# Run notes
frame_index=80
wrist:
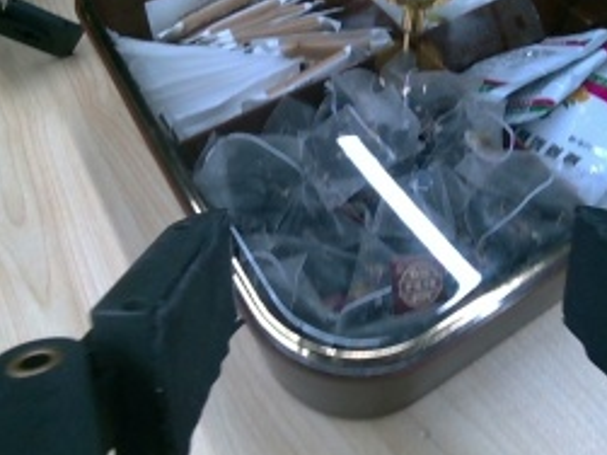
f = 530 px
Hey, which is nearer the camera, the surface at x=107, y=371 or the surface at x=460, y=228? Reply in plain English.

Of the surface at x=107, y=371 and the surface at x=460, y=228, the one in front from the camera's view is the surface at x=107, y=371.

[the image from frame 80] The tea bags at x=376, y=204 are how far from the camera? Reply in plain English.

The distance between the camera and the tea bags at x=376, y=204 comes out to 18.8 centimetres.

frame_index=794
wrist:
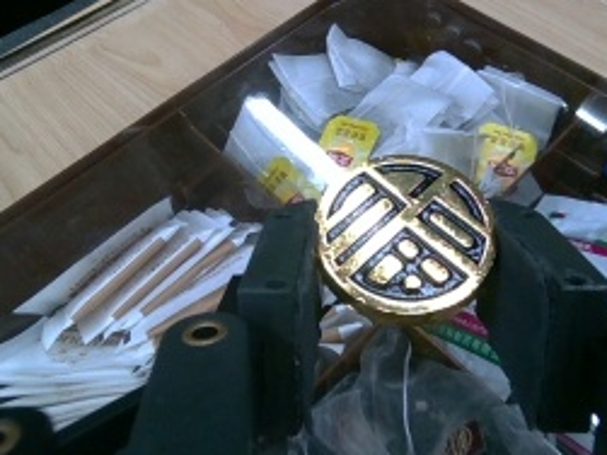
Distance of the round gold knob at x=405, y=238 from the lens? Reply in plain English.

The z-distance from the camera to the round gold knob at x=405, y=238 is 9.3 centimetres.

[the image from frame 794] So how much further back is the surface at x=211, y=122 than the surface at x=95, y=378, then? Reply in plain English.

The extra depth of the surface at x=211, y=122 over the surface at x=95, y=378 is 5.1 centimetres.

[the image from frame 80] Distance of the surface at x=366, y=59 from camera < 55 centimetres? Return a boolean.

true

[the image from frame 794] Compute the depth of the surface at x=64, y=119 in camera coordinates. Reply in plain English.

The distance between the lens and the surface at x=64, y=119 is 31.7 centimetres.

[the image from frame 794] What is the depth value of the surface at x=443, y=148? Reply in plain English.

The surface at x=443, y=148 has a depth from the camera of 20.6 centimetres.

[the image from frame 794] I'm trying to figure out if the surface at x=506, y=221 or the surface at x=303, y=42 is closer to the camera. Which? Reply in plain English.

Between the surface at x=506, y=221 and the surface at x=303, y=42, the lens is nearest to the surface at x=506, y=221.

